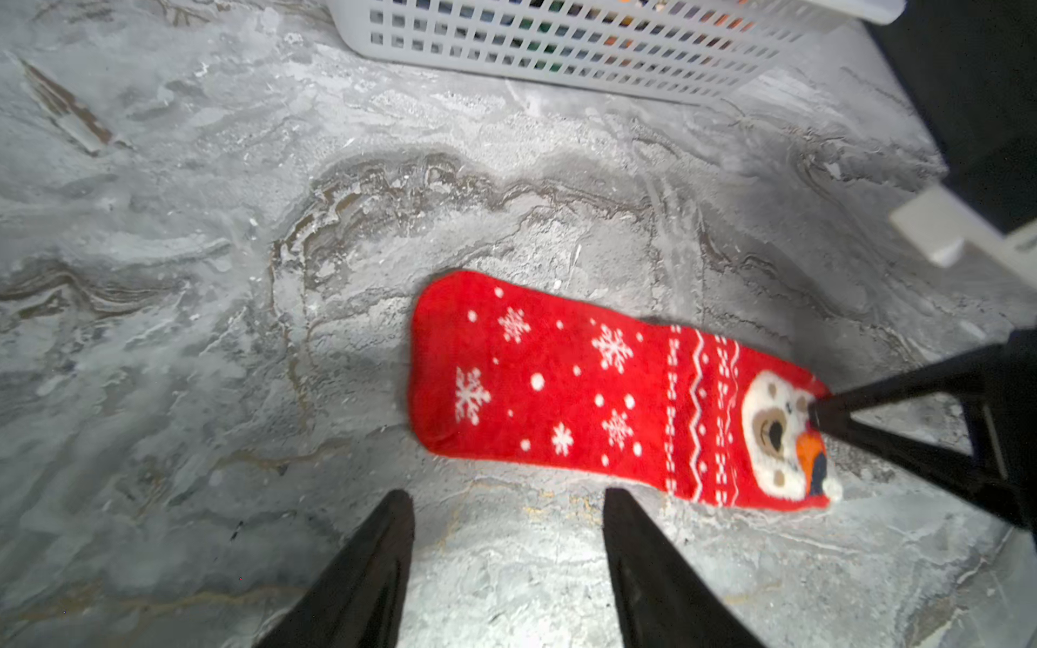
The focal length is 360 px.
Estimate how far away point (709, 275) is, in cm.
24.2
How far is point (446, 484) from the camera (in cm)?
15.6
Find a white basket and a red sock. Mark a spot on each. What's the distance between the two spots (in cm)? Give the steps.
White basket: pixel (671, 50), depth: about 22.1 cm
Red sock: pixel (545, 381), depth: about 17.9 cm
Offset across the image: about 19.9 cm
Depth offset = 22.1 - 17.9 = 4.2 cm
Total distance = sqrt(offset across the image^2 + depth offset^2) = sqrt(19.9^2 + 4.2^2) = 20.3 cm
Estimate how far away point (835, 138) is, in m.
0.35
